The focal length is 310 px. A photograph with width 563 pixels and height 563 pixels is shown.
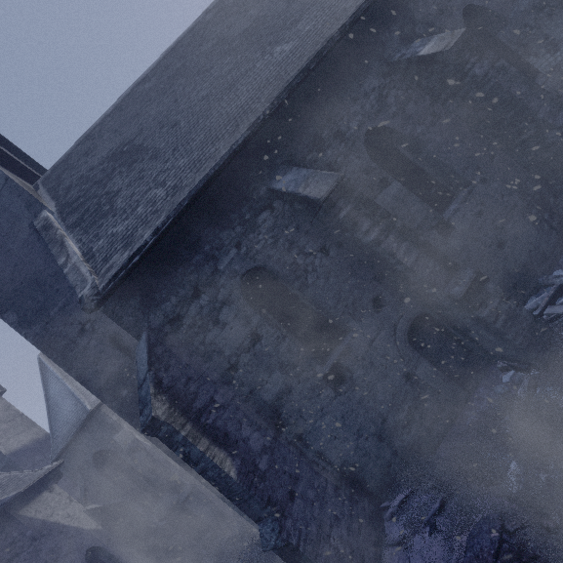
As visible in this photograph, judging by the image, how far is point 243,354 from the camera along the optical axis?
20.9 ft

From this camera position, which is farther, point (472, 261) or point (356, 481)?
point (472, 261)

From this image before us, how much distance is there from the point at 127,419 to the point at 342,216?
7.55 m

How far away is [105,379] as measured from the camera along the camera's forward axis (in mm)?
8318

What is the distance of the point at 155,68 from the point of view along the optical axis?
11118 mm

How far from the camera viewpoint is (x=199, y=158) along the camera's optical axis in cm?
710

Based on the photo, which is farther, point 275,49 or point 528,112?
point 275,49

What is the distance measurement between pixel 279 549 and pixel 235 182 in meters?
6.85

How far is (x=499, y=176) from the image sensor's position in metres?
7.43

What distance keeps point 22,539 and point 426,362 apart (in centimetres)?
1373

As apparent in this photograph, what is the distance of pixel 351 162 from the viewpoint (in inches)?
281

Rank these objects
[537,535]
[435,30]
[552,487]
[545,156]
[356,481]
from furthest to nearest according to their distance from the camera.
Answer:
[435,30], [545,156], [356,481], [552,487], [537,535]

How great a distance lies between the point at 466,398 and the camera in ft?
21.9

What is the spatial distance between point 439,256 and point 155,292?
553 centimetres

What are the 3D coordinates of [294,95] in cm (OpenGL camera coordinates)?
(29, 428, -721)

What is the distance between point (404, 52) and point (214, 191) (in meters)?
5.48

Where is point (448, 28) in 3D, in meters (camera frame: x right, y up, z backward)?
(4.11, 6.24, -7.82)

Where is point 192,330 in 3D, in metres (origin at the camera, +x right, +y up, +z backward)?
(-1.82, -0.99, -6.34)

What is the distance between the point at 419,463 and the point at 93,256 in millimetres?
7990

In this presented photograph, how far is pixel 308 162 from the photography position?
7037 mm

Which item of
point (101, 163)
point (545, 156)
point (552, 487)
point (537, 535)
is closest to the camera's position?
point (537, 535)

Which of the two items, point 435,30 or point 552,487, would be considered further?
point 435,30

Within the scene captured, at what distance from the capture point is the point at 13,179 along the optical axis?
29.4 feet
